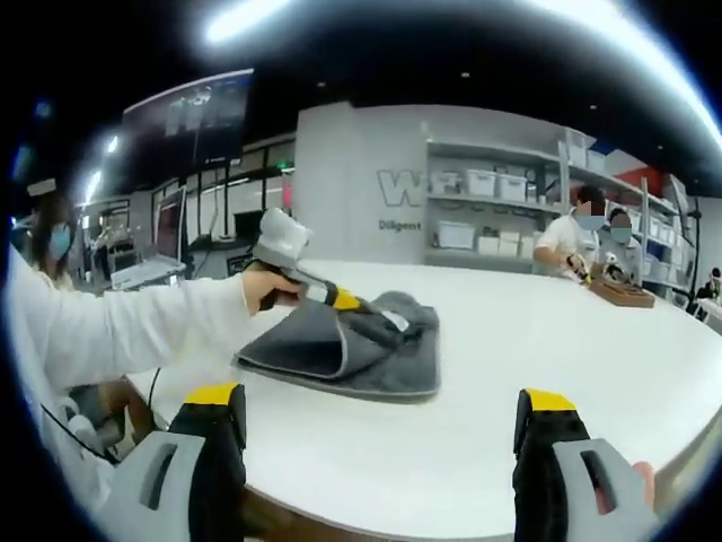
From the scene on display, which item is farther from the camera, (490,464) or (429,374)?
(429,374)

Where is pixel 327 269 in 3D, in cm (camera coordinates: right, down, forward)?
(-22.0, -5.7, 112.5)

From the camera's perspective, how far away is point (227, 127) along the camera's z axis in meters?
0.509

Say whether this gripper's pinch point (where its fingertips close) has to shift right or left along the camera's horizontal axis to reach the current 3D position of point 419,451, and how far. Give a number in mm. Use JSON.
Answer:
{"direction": "right", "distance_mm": 39}

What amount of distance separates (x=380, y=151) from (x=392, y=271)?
2.222 m

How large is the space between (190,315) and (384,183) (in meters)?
2.865

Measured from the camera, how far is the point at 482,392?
0.307 metres

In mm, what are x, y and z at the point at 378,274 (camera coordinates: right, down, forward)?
(20, -28, 1043)

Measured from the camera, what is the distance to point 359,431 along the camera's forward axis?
24.6cm

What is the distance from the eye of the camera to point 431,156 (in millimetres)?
2541

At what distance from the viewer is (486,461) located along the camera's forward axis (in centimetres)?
18.5

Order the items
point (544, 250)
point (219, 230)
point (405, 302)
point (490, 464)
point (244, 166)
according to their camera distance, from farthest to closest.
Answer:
1. point (219, 230)
2. point (244, 166)
3. point (544, 250)
4. point (405, 302)
5. point (490, 464)

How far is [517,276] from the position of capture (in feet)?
3.594

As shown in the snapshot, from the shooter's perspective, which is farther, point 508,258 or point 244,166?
point 244,166

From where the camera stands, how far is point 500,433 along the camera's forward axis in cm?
22.3

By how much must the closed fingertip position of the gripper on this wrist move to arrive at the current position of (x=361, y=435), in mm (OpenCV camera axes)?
(-26, 126, 112)

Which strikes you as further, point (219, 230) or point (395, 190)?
point (219, 230)

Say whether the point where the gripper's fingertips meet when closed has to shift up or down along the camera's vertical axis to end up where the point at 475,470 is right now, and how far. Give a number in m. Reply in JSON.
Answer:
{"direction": "down", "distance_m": 0.145}

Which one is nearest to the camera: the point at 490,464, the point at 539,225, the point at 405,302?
the point at 490,464

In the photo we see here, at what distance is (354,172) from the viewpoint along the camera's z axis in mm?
2782

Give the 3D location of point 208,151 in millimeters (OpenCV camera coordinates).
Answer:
(-506, -396, 517)

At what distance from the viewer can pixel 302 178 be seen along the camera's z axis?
2.786 meters

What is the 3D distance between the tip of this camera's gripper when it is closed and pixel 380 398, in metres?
0.211

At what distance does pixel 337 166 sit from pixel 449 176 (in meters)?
1.387

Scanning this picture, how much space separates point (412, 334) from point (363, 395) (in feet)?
0.594

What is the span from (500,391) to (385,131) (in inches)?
121.77

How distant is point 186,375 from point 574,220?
75.57 inches
